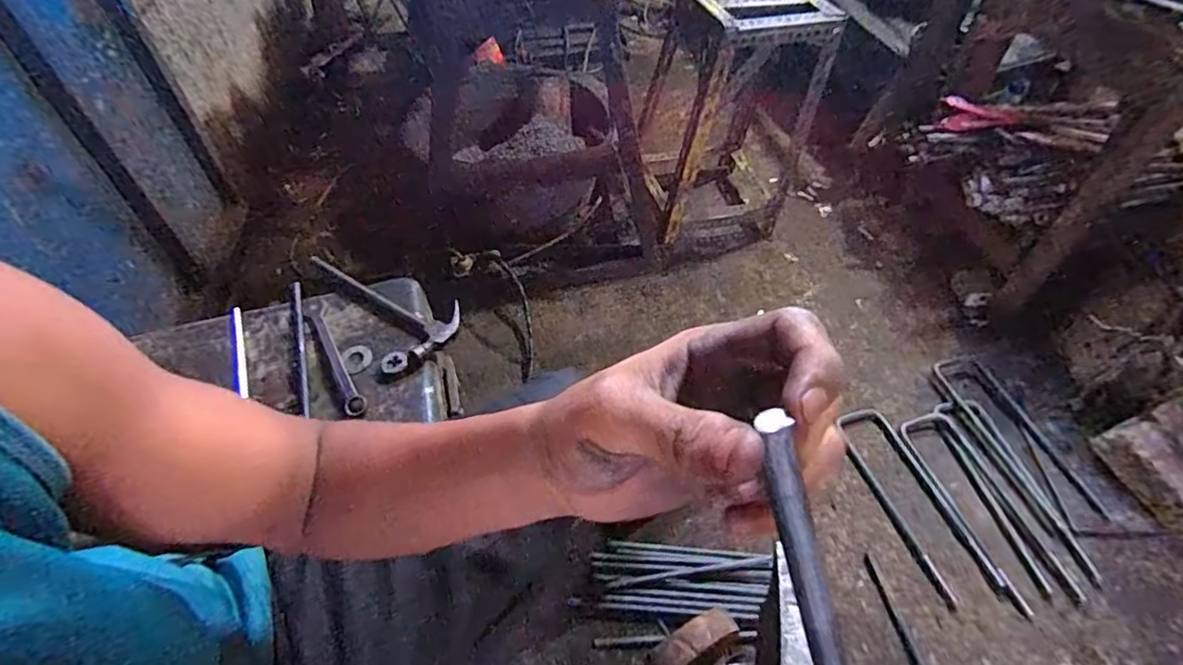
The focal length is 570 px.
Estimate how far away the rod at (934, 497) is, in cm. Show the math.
Edges: (865, 409), (1013, 602)
Real size ~ 44.2 cm
Size in the image = sqrt((1013 - 865)**2 + (602 - 409)**2) = 243 px
Distance = focal length * real size / size in the image = 570 * 44.2 / 243 = 103.7 cm
